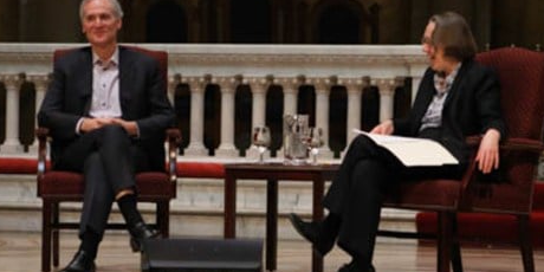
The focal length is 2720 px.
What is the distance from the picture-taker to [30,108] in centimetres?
2534

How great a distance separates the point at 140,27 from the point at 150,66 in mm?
10746

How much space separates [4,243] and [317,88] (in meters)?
2.34

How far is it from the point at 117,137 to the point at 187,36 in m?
11.6

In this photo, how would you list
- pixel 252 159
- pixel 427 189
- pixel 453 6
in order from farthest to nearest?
pixel 453 6 → pixel 252 159 → pixel 427 189

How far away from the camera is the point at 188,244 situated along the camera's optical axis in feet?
29.0

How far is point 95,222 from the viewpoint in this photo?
11.9m

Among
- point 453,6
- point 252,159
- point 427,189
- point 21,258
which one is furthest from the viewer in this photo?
point 453,6

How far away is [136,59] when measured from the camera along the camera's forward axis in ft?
41.8

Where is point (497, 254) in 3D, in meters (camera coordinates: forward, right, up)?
(15.29, 1.27, -0.67)

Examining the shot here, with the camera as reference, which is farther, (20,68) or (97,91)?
(20,68)

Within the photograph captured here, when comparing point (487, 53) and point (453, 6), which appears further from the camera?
point (453, 6)

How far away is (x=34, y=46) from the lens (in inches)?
677

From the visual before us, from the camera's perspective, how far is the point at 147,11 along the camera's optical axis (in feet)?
78.1

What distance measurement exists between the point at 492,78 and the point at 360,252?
107cm

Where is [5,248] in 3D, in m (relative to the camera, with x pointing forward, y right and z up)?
(14.97, -1.47, -0.62)

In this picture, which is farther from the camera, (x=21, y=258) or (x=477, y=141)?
(x=21, y=258)

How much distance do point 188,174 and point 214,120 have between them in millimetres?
5336

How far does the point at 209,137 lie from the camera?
2307cm

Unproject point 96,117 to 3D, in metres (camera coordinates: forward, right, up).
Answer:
(12.68, -0.82, 0.09)

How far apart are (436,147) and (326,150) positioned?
5.00 m

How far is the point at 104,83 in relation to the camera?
12758 millimetres

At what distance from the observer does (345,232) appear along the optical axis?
11.6 meters
